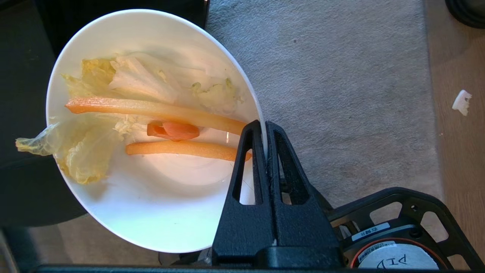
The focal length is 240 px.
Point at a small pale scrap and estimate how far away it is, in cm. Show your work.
Location: (462, 101)
Edges: (459, 110), (468, 93)
Span in the image = √((468 - 459)² + (110 - 93)²) = 19 px
Physical span ≈ 5.0 cm
Distance from the camera = focal length · physical span / span in the image = 240 · 5.0 / 19 = 63.2 cm
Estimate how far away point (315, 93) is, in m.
0.72
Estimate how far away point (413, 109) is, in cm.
67.2
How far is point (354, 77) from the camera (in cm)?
68.7
